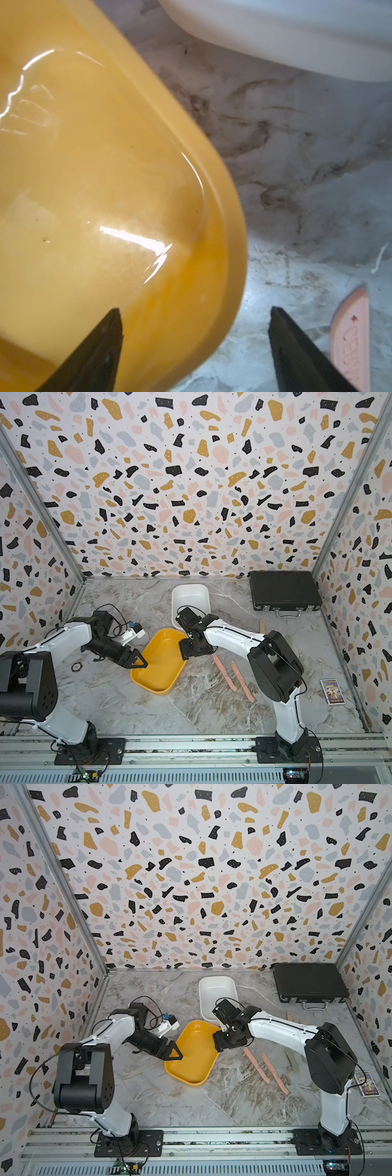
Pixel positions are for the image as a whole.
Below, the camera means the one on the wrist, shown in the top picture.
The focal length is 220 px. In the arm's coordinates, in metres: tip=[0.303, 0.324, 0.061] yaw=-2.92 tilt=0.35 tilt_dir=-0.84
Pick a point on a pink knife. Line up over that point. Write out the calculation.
Pink knife: pixel (351, 339)
Where the gripper would land: (210, 275)
Error right in the image ≈ 0.082 m
Error up in the image ≈ -0.032 m
Image right, in the arm's axes = (cos(yaw), sin(yaw)) = (cos(-2.92), sin(-2.92)) = (-0.976, -0.220)
Image up, in the arm's axes = (-sin(yaw), cos(yaw)) = (0.220, -0.976)
Move = error right × image right + error up × image up = 0.082 × (-0.976, -0.220) + (-0.032) × (0.220, -0.976) = (-0.087, 0.013) m
New position = tip + move = (0.303, 0.324) + (-0.087, 0.013) = (0.216, 0.337) m
Distance to move = √((-0.087)² + 0.013²) = 0.088 m
Lined up before moving (within 0.02 m)? 0.088 ≥ 0.02, so no
